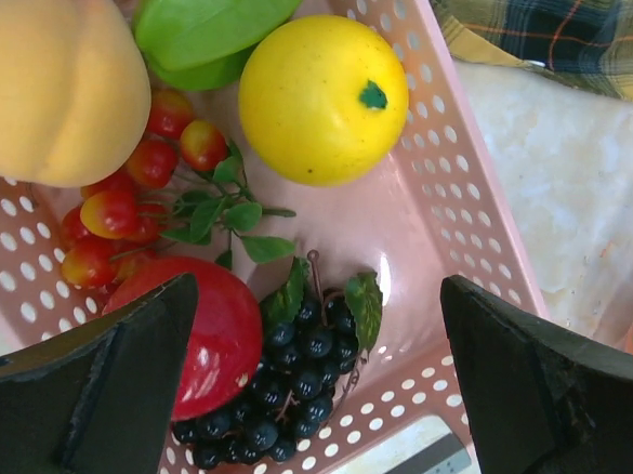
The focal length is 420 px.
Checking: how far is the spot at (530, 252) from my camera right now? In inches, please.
The estimated depth of the spot at (530, 252) from the camera is 11.5 in.
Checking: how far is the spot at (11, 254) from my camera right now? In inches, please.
The estimated depth of the spot at (11, 254) from the camera is 7.0 in.
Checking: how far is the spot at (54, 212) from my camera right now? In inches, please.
The estimated depth of the spot at (54, 212) from the camera is 8.7 in.
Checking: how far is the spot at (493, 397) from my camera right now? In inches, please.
The estimated depth of the spot at (493, 397) from the camera is 4.2 in.
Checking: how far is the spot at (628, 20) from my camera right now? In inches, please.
The estimated depth of the spot at (628, 20) from the camera is 10.2 in.
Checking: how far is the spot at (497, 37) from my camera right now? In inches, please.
The estimated depth of the spot at (497, 37) from the camera is 10.3 in.
